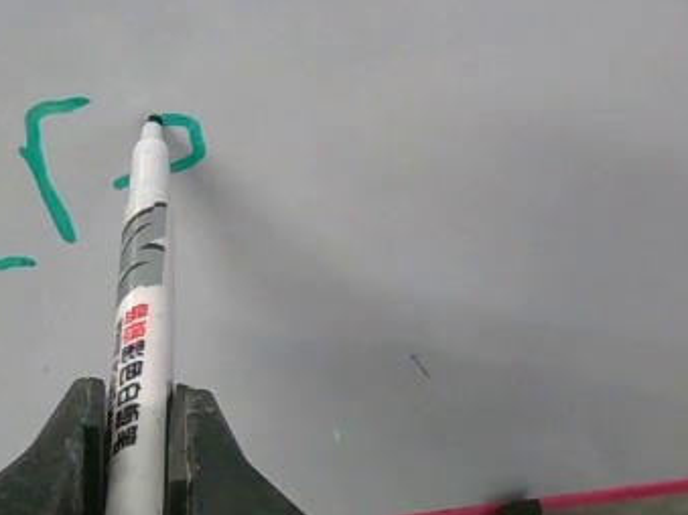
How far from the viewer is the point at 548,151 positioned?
0.225 meters

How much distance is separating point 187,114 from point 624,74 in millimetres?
101

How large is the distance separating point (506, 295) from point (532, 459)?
0.069 meters

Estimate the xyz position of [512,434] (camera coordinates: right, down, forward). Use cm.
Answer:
(5.0, 5.5, 28.1)

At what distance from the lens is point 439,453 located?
27.9 centimetres

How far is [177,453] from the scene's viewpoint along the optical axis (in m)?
0.117

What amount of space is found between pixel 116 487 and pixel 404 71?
4.90 inches

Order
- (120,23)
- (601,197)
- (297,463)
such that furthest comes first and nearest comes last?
(297,463), (601,197), (120,23)

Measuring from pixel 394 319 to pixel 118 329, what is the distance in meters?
0.115

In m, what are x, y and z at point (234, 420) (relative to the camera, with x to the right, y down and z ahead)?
(-0.032, 0.047, 0.253)

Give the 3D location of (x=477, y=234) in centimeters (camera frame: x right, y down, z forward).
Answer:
(3.3, -0.6, 23.5)

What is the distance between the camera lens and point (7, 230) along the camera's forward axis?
0.661 feet

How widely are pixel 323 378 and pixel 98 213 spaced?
0.083 meters

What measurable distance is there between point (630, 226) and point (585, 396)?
0.060 m

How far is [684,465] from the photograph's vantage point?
0.306 m

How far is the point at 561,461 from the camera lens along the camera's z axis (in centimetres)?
29.3

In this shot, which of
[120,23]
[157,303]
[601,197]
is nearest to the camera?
[157,303]

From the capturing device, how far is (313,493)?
0.277 m

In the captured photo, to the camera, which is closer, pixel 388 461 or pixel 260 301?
pixel 260 301

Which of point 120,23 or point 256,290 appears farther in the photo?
point 256,290

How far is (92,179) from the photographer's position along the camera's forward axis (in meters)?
0.200

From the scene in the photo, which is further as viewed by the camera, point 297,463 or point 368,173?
point 297,463

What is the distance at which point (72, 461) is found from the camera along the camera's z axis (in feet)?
0.343
